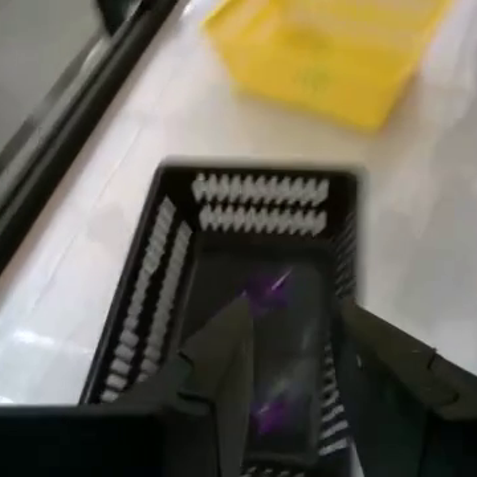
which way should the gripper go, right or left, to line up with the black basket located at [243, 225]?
left

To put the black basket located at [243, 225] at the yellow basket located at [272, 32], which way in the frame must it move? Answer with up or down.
up

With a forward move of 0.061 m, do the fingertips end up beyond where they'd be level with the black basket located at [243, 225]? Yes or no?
no

